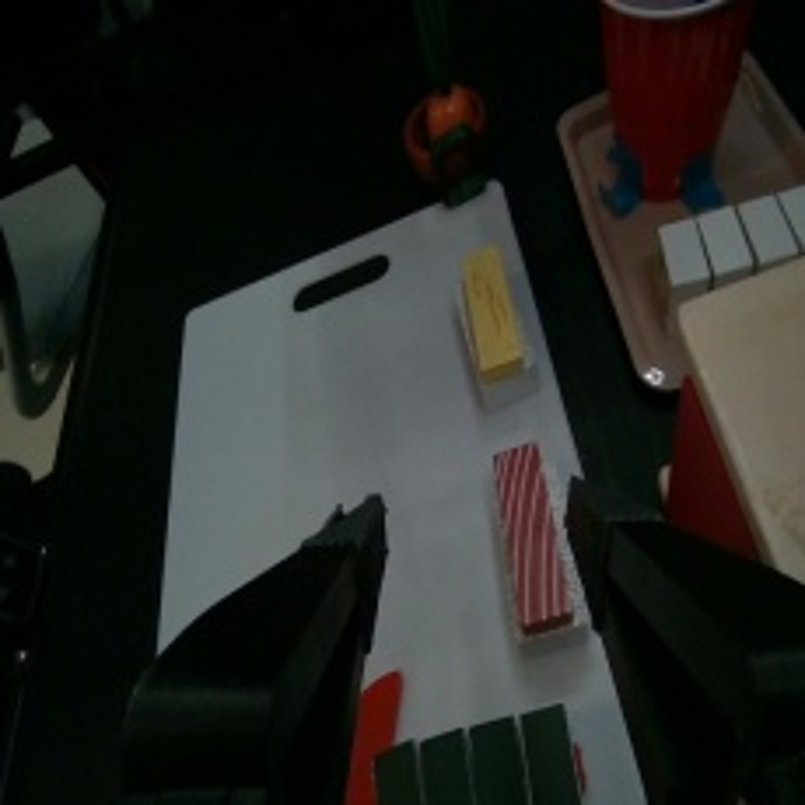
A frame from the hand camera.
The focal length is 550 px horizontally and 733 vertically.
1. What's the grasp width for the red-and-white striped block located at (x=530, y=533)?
2.4 cm.
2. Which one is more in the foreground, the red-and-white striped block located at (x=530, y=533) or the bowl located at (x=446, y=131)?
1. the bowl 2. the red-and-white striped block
2. the red-and-white striped block
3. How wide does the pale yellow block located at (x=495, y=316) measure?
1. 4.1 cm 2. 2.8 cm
2. 2.8 cm
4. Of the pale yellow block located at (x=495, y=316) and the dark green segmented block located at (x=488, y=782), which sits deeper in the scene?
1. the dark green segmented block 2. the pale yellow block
2. the pale yellow block
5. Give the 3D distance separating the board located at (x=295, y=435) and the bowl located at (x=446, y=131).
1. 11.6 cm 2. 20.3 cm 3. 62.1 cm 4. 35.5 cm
2. 20.3 cm
